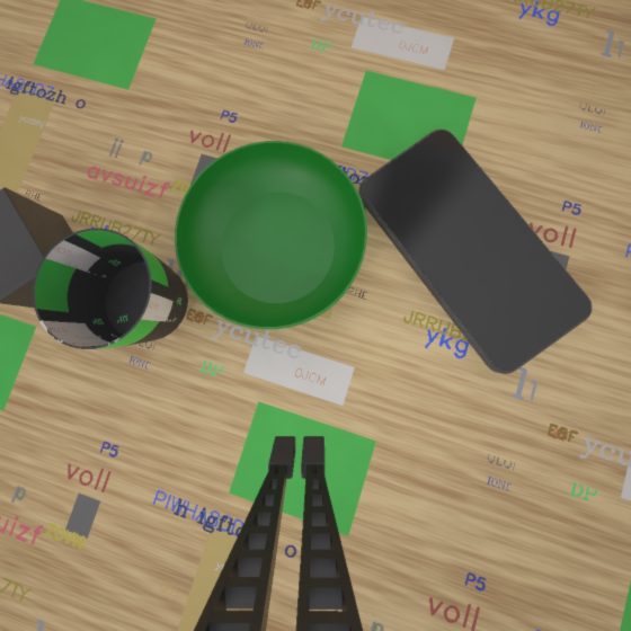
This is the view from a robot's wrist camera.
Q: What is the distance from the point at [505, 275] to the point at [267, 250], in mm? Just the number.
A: 149
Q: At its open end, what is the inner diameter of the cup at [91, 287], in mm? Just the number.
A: 60
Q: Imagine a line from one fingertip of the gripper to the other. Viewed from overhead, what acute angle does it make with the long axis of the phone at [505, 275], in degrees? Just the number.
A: 55
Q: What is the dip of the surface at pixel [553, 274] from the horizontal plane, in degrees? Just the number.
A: 0
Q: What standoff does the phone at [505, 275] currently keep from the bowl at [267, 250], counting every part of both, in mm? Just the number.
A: 14
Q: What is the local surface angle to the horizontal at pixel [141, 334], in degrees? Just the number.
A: 85
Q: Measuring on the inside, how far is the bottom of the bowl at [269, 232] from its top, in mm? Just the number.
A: 26
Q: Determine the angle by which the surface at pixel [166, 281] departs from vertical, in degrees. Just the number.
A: 5
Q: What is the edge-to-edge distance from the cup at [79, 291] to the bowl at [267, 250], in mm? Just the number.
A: 8
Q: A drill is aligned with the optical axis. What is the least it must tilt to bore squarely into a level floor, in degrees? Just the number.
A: 6
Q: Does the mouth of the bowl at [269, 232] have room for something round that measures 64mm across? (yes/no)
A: yes
